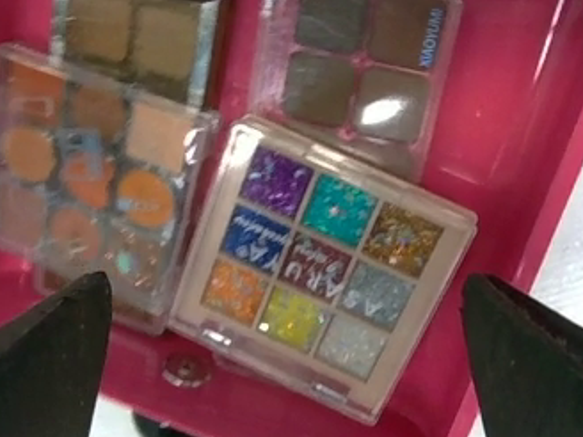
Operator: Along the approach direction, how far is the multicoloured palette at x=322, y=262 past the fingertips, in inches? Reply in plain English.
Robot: The multicoloured palette at x=322, y=262 lies ahead of the gripper tips, along the gripper axis, by 1.4 in.
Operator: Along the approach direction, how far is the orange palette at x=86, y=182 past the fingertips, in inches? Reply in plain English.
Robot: The orange palette at x=86, y=182 lies ahead of the gripper tips, along the gripper axis, by 2.4 in.
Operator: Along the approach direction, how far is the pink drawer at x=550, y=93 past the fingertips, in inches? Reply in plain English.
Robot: The pink drawer at x=550, y=93 lies ahead of the gripper tips, along the gripper axis, by 2.1 in.
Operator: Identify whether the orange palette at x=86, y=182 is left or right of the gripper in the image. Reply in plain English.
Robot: From the hand's current position, the orange palette at x=86, y=182 is to the left.
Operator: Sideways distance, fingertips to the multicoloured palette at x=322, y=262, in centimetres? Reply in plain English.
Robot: In the left-right direction, the multicoloured palette at x=322, y=262 is displaced from the claw by 1.1 cm right.
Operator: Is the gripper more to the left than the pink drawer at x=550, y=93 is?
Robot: yes
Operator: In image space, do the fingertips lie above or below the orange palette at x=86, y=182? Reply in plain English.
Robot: In the shot, the fingertips are below the orange palette at x=86, y=182.
